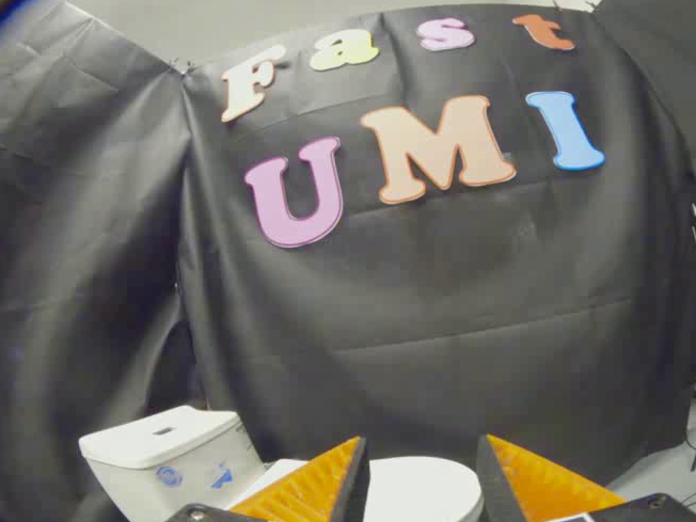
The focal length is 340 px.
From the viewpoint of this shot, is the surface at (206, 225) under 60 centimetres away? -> nope
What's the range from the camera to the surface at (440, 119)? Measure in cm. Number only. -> 84.2
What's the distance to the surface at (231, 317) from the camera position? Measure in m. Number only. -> 0.873
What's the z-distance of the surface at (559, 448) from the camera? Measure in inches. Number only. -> 22.4
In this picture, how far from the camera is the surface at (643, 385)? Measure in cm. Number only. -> 54.0
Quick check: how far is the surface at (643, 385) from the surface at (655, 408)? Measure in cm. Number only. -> 11.8
